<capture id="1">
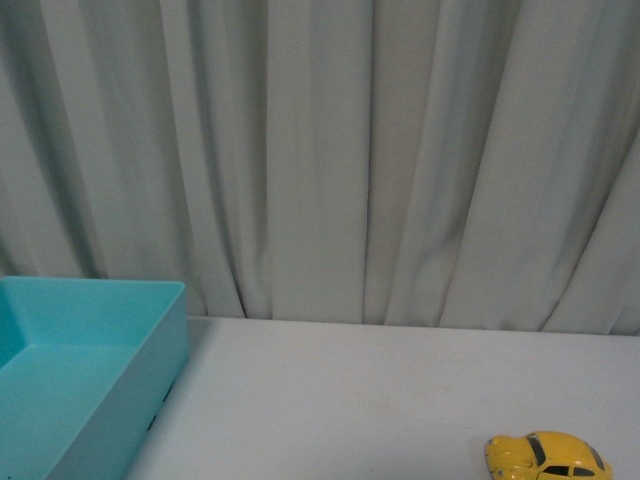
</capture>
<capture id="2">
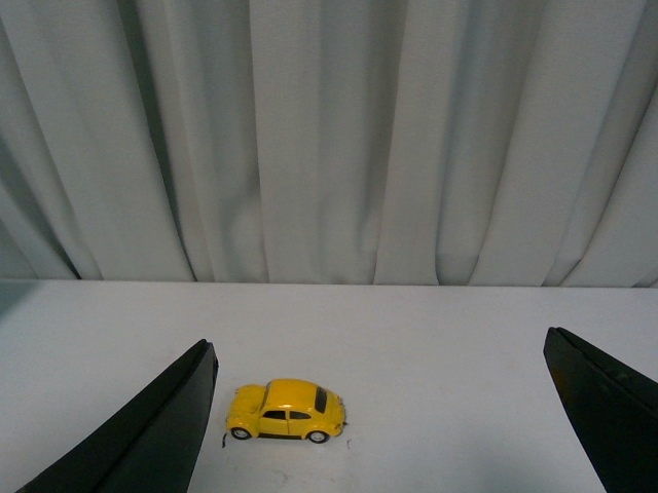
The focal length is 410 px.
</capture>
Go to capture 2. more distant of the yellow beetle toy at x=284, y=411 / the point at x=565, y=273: the point at x=565, y=273
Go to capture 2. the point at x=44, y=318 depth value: 51.3 cm
